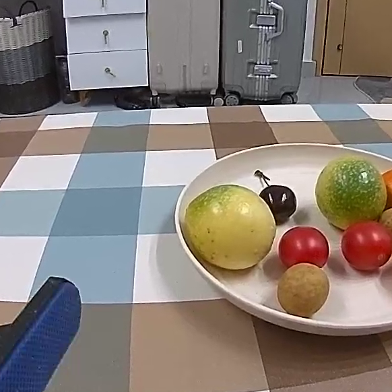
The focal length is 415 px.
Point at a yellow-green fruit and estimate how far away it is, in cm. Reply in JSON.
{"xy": [228, 228], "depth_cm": 22.0}
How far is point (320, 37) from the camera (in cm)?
219.3
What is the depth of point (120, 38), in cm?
157.0
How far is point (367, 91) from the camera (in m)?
2.08
